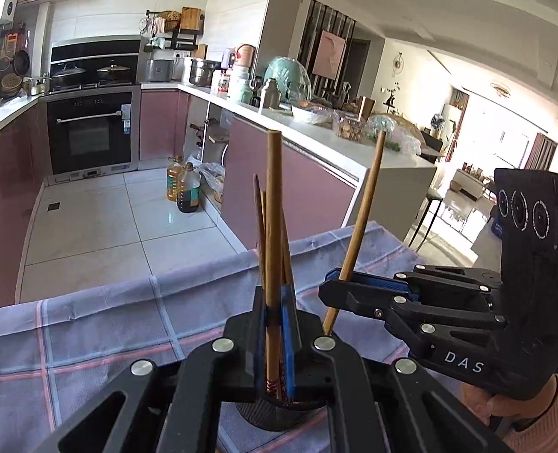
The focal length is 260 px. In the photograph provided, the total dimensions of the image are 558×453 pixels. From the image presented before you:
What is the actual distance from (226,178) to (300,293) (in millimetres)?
1217

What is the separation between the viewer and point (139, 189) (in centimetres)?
189.6

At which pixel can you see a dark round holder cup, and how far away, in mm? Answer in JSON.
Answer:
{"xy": [277, 413], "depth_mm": 176}

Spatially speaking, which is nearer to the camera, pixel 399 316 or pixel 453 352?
pixel 453 352

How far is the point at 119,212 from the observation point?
1.594m

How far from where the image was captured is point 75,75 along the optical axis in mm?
1408

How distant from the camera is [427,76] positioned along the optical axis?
4.372 meters

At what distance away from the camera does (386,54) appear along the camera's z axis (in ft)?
11.986

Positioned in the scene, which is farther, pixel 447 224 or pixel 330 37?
pixel 447 224

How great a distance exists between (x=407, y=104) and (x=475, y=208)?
247.7 centimetres

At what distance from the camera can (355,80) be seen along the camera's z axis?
3872 mm

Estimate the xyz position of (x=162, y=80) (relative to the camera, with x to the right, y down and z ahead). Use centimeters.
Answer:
(-101.5, -129.4, 190.1)

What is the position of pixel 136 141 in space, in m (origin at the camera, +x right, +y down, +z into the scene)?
(-1.242, -0.744, 1.969)

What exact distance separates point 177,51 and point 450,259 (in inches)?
147.26

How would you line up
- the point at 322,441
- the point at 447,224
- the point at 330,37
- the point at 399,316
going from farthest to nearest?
1. the point at 447,224
2. the point at 330,37
3. the point at 322,441
4. the point at 399,316

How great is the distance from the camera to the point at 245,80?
4.673ft

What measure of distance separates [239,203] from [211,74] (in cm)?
114.6

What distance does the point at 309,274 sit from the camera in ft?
1.331
